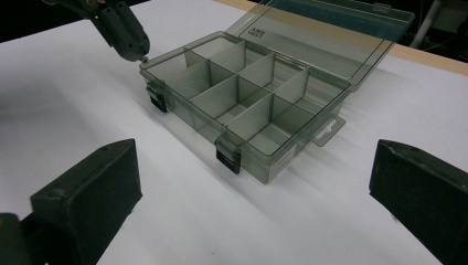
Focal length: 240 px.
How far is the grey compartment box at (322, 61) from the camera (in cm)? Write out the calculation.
Physical size: about 26.9 cm
Edge pixels: (193, 129), (412, 15)
Apparent size = sqrt((412 - 193)^2 + (129 - 15)^2) = 247 px
Distance from the camera = focal length * physical size / apparent size = 240 * 26.9 / 247 = 26.1 cm
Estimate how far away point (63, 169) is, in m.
0.228
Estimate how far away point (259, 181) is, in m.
0.210
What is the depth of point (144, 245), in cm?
17.6
